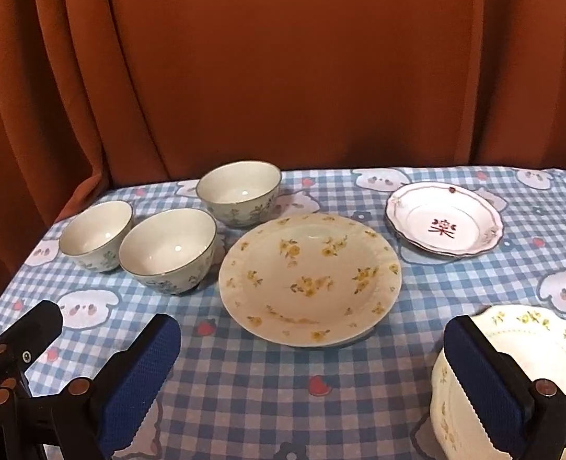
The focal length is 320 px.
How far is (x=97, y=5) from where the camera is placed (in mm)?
364

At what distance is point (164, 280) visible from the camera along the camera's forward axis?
1.048ft

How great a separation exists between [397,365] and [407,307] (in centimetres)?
7.3

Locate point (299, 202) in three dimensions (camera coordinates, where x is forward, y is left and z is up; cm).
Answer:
(51.9, -2.7, 4.5)

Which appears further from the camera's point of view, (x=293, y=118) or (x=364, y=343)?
(x=293, y=118)

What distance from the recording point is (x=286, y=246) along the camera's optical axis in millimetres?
412

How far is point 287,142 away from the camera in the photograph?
0.557m

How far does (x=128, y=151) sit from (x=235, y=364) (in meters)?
0.458

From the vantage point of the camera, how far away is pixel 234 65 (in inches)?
18.28

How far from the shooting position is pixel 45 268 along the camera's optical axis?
443 millimetres

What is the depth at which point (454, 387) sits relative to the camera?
231mm

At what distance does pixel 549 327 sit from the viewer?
0.243m

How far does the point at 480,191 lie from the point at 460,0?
13.21 inches

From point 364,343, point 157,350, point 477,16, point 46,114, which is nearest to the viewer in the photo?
point 157,350

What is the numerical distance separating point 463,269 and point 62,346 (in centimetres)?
52.8

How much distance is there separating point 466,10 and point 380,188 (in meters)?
0.343

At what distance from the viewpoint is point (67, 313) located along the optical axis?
36.7 centimetres

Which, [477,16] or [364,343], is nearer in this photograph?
[364,343]

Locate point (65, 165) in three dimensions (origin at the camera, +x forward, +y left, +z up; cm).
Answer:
(59.9, 49.7, 14.2)

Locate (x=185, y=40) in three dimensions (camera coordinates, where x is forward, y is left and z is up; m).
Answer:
(0.434, 0.162, 0.300)

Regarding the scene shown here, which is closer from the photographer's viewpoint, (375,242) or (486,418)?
(486,418)

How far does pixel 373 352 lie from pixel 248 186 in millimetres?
311

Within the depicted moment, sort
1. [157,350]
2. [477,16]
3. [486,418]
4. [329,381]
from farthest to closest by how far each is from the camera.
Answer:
[477,16] > [329,381] > [157,350] > [486,418]
